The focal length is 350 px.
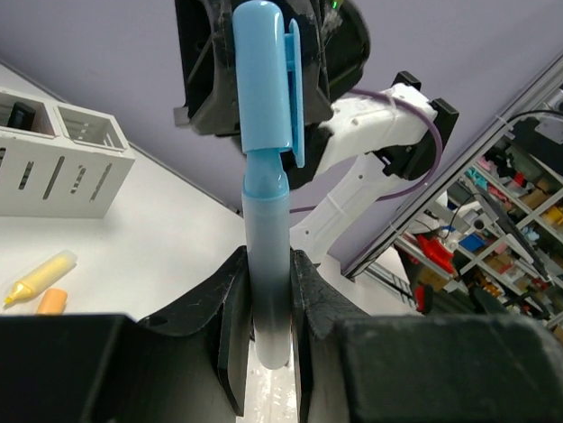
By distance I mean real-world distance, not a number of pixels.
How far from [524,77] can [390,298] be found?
628mm

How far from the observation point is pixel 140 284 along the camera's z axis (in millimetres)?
516

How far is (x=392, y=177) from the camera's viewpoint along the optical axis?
499 millimetres

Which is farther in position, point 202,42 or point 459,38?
point 459,38

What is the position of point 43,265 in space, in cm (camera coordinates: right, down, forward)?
(-29.5, 6.7, 43.6)

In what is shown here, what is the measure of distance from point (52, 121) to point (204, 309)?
0.489m

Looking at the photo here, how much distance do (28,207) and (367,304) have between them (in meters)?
0.740

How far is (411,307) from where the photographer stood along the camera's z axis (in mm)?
1053

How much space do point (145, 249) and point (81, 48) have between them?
47.6 cm

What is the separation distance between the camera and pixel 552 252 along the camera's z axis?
4.120m

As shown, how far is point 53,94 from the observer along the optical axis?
2.517ft

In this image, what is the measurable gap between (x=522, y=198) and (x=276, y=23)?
4.839 meters

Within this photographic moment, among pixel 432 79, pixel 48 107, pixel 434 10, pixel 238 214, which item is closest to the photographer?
pixel 48 107

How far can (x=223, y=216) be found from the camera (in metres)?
0.798

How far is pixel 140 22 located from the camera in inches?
27.93

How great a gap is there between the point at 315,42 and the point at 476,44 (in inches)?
29.20

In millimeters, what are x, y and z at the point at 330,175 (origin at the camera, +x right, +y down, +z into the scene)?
(116, -86, 842)

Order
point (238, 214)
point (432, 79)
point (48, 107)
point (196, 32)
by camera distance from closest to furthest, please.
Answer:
point (196, 32)
point (48, 107)
point (432, 79)
point (238, 214)

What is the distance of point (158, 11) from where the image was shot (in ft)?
2.291

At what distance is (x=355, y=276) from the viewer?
0.944m

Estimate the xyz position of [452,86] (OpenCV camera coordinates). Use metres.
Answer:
(0.360, -0.264, 0.735)

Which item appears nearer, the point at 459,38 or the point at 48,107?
the point at 48,107

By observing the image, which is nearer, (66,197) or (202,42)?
(202,42)
